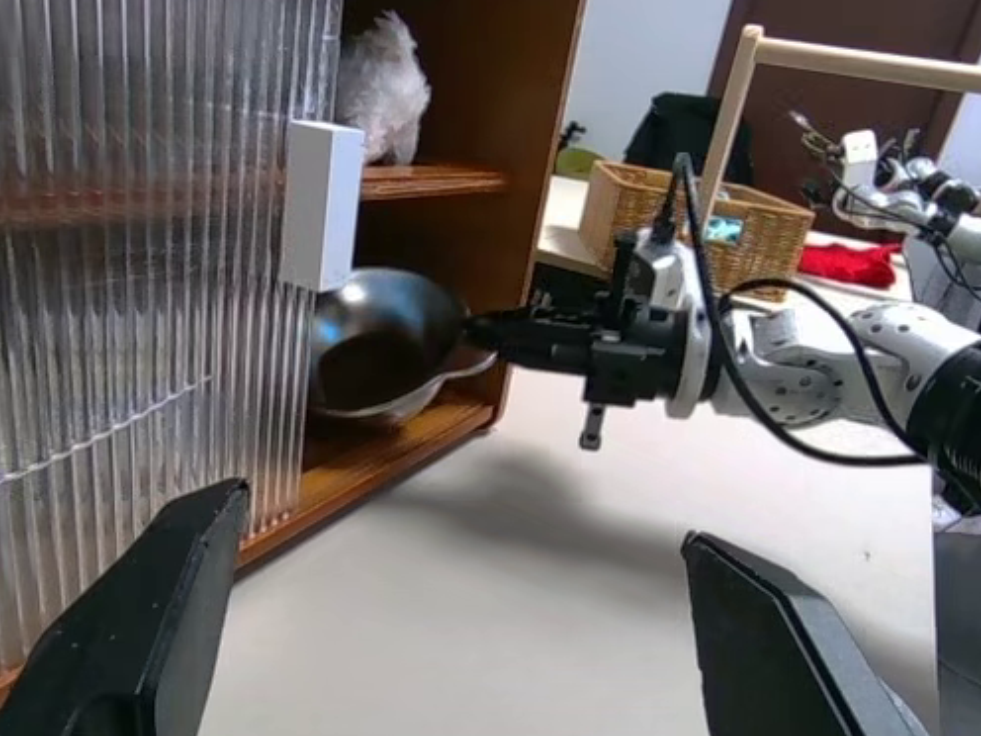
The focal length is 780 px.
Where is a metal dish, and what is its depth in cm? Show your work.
Pixel: (386, 339)
Edge pixels: (396, 421), (409, 271)
Size in the image = √((409 − 396)² + (421 − 271)²) = 151 px
Actual size ≈ 8.8 cm
Distance from the camera = focal length × actual size / size in the image = 780 × 8.8 / 151 = 45.5 cm
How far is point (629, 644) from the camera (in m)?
0.338
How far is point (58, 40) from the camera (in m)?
0.195
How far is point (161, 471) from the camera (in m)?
0.274
